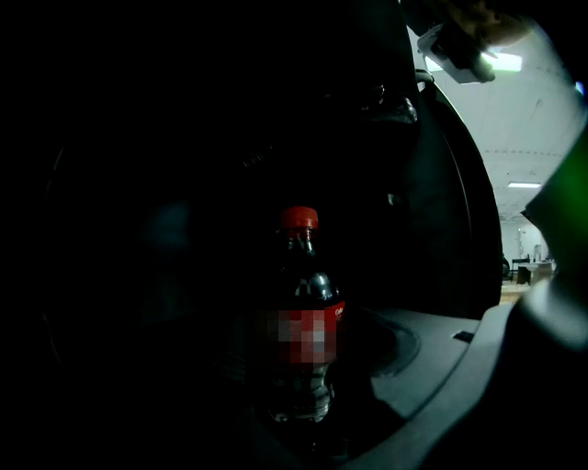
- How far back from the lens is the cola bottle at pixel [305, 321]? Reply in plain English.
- The cola bottle at pixel [305, 321] is at a depth of 7.3cm.
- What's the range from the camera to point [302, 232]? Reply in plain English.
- From the look of it, point [302, 232] is 9.9cm from the camera.
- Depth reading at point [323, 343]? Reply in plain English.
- The distance between the lens and point [323, 343] is 6.9cm.
